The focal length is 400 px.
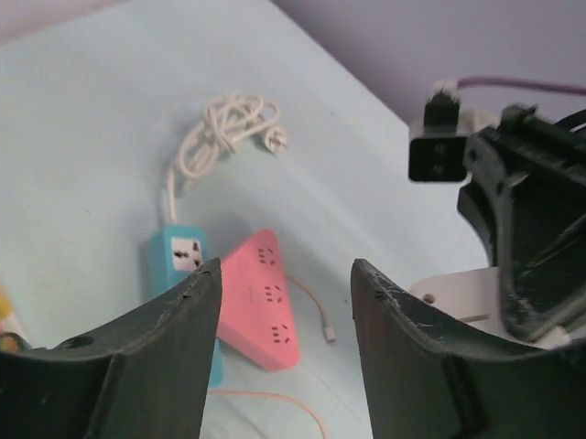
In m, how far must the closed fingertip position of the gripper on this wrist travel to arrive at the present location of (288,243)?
0.34

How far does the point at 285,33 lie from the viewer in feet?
2.17

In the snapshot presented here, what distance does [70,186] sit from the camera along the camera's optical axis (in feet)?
1.39

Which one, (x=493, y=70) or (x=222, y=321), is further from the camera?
(x=493, y=70)

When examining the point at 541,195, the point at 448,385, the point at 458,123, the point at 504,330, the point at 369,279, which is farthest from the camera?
the point at 458,123

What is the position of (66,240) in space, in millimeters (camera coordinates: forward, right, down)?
(399, -232, 21)

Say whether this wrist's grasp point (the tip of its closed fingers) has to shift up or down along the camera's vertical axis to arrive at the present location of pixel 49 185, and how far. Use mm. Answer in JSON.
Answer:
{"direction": "up", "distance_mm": 56}

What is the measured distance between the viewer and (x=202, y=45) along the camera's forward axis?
0.58 m

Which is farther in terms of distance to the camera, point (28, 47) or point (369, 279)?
point (28, 47)

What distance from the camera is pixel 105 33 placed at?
0.53 m

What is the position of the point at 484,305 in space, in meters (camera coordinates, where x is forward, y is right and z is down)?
(0.173, 0.084, 0.038)

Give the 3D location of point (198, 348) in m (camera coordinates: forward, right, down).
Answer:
(0.106, -0.026, 0.035)

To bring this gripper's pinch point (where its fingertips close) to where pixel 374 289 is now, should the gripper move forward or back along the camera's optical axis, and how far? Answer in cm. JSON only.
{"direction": "back", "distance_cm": 4.1}

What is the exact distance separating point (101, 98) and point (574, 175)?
0.49m

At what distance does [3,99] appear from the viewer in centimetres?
43.6

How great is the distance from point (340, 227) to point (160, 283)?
0.25m

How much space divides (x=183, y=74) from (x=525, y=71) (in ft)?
1.60

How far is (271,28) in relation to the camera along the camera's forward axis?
65.3 cm

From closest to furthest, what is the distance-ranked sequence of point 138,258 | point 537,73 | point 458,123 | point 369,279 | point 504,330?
point 369,279 → point 504,330 → point 458,123 → point 138,258 → point 537,73

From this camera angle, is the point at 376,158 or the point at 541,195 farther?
the point at 376,158

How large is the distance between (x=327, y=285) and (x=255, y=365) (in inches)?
5.14

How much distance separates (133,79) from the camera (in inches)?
20.14

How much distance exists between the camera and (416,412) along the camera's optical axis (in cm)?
7.2

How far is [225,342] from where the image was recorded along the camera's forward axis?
16.18 inches

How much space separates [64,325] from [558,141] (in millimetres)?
413

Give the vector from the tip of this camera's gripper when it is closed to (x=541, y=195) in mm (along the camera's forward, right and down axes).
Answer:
(51, 129, -32)

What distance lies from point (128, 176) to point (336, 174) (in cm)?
27.8
